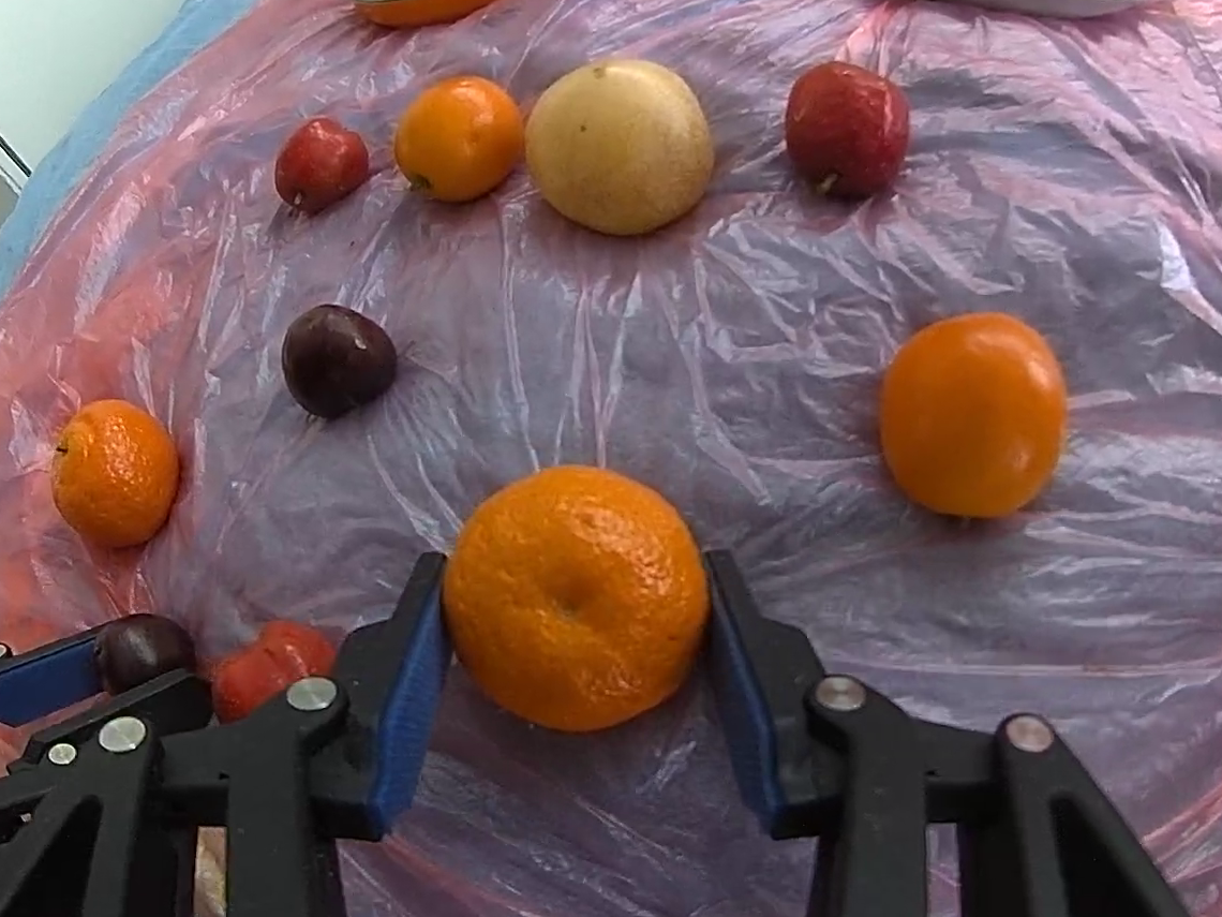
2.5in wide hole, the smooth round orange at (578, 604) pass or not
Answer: yes
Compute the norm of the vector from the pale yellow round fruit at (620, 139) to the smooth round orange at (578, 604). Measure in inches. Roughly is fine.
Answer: 4
